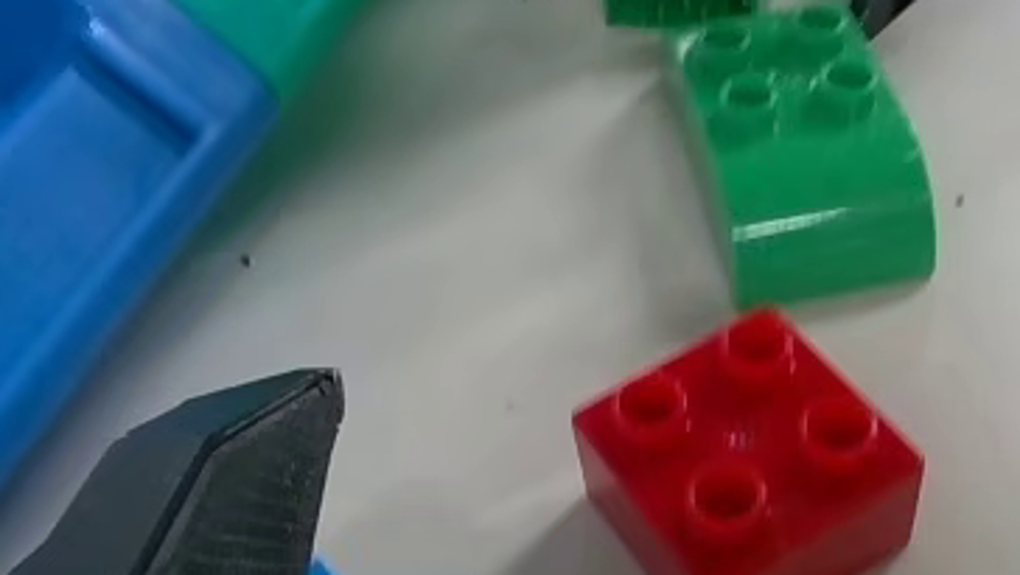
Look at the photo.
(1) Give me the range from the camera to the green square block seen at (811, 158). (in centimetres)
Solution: Close to 17.1 centimetres.
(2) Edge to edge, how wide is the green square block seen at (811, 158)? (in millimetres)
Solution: About 34 millimetres, judging by the image.
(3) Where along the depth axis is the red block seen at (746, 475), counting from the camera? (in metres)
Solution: The red block seen at (746, 475) sits about 0.126 metres away.
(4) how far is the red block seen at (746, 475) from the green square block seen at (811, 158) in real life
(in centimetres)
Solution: That's roughly 6.4 centimetres.
